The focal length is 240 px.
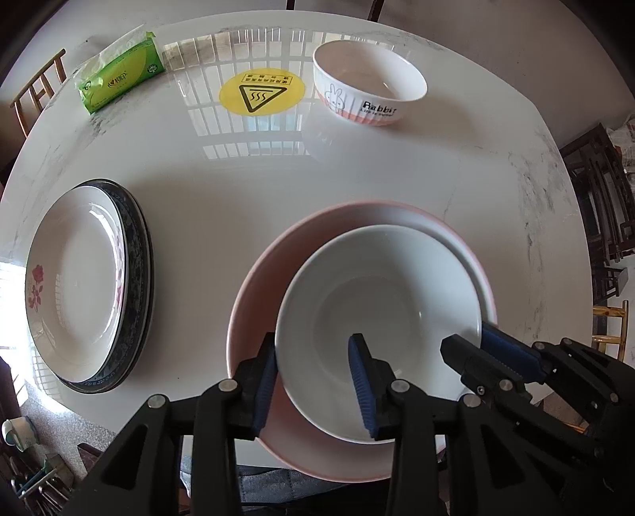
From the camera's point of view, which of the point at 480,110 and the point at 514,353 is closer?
the point at 514,353

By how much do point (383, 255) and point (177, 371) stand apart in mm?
180

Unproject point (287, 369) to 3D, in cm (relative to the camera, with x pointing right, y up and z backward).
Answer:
(-1.2, -4.5, -10.7)

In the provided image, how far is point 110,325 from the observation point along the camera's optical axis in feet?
0.481

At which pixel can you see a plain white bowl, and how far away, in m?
[381, 318], 0.168 m

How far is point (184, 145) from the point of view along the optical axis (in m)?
0.195

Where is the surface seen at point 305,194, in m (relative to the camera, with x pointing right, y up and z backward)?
(-0.006, 0.069, -0.201)

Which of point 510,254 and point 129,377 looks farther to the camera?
point 510,254

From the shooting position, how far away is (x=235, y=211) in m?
0.191

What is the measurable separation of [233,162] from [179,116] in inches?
4.26

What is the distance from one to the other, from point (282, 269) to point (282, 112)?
0.194 m

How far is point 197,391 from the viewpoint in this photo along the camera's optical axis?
0.547 ft

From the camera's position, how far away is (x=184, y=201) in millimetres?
187

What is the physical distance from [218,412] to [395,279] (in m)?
0.126

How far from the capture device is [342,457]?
108 millimetres

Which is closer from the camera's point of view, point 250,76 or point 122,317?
point 122,317

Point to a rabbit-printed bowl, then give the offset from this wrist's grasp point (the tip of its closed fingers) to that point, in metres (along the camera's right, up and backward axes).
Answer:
(369, 87), offset (0.066, 0.251, -0.085)

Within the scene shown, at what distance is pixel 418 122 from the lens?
0.234 meters

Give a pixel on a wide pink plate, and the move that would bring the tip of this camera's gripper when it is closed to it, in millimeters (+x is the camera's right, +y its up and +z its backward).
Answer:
[258, 286], offset (-25, 29, 22)

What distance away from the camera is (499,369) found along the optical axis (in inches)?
3.19
